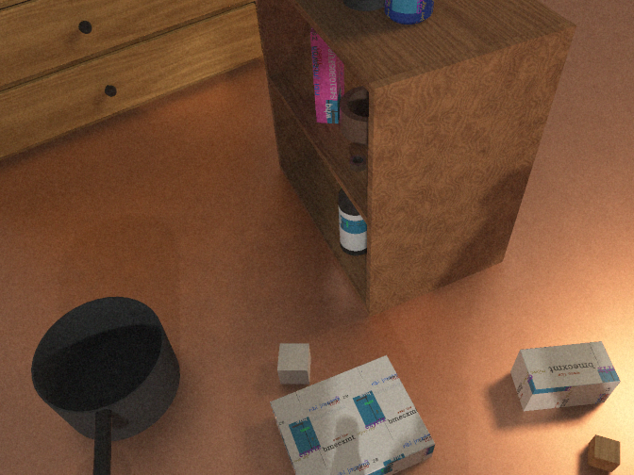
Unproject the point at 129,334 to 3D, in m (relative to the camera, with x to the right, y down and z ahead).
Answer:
(-0.335, 0.173, 1.009)

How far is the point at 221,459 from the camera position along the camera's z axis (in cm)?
86.1

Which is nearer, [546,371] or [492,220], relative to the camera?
[546,371]

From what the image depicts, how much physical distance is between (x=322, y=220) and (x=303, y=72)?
0.293 m

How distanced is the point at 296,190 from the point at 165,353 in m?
0.477

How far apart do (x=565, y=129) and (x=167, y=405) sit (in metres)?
1.051

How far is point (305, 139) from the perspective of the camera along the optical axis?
123.5 cm

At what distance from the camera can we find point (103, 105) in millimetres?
1396

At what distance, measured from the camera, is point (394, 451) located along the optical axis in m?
0.799

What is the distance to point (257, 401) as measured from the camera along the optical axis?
918mm

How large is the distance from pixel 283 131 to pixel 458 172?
1.593 ft

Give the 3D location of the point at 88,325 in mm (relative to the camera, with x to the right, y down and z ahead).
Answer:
(-387, 149, 957)

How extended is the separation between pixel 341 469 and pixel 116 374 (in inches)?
16.65

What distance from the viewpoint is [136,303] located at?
36.41 inches

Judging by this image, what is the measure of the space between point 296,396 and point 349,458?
0.403 ft

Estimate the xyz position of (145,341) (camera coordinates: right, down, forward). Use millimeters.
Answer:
(-303, 184, 1000)

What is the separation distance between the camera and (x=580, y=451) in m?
0.836

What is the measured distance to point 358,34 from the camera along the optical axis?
0.722 metres

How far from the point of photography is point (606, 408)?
2.875 ft
